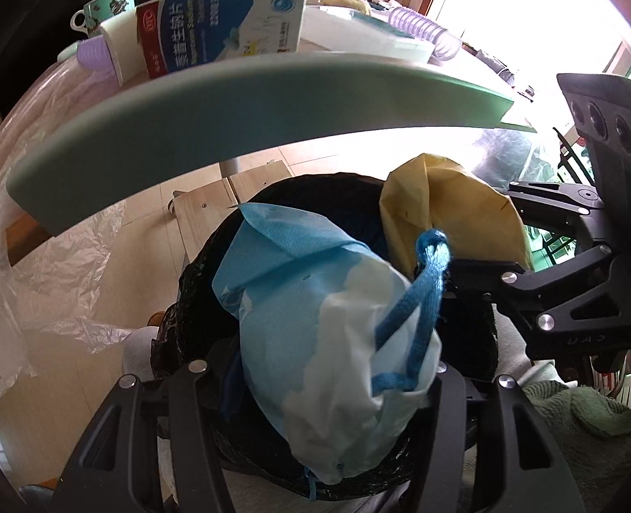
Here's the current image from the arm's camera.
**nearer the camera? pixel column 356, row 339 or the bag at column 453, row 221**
Pixel column 356, row 339

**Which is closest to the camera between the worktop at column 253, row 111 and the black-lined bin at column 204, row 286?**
The worktop

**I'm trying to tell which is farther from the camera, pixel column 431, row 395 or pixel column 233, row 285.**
Pixel column 233, row 285

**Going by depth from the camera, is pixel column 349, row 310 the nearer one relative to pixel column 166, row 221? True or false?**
True

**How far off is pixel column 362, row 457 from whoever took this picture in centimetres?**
About 6.1 cm

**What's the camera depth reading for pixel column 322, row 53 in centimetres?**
About 6.6 cm

